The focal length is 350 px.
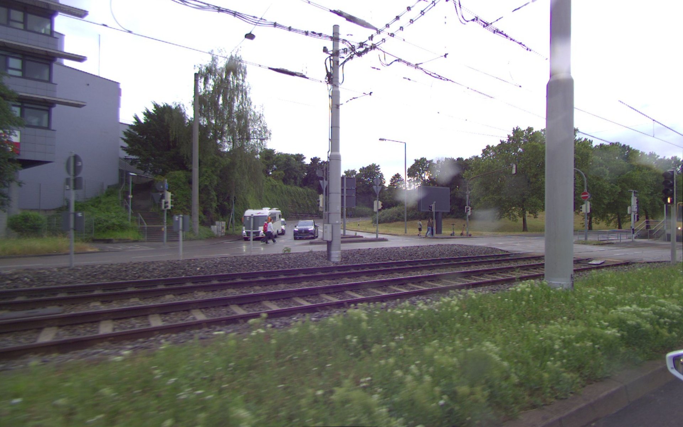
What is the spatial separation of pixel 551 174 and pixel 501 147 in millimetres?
56085

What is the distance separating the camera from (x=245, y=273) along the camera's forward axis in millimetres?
10021

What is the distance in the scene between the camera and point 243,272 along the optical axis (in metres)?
10.1

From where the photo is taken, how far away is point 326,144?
1353 cm

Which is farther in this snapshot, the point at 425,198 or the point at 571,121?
the point at 425,198

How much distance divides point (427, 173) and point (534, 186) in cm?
2738

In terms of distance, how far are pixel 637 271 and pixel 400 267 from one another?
5862 mm

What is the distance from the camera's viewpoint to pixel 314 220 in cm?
3343

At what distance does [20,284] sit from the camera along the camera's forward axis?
748 centimetres

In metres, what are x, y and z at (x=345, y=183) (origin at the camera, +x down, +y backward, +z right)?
(-2.99, -33.69, 0.13)

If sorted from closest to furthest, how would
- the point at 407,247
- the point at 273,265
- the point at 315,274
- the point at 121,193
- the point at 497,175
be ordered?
the point at 315,274, the point at 273,265, the point at 407,247, the point at 121,193, the point at 497,175

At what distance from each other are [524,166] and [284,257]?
167ft

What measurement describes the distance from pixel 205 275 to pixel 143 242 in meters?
15.6

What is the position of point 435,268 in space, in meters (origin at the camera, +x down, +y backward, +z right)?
(1.41, -9.90, 2.58)

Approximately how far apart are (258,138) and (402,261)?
3055cm

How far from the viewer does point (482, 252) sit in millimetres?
16442

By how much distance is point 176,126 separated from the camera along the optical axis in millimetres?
37520

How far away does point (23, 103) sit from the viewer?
2661 centimetres

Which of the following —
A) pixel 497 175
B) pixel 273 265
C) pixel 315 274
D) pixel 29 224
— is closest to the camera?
pixel 315 274

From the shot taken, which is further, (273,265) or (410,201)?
(410,201)

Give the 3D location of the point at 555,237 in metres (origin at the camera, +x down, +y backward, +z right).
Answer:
(0.37, -6.47, 3.90)

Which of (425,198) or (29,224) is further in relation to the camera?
(425,198)

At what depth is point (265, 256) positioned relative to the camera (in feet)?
39.1
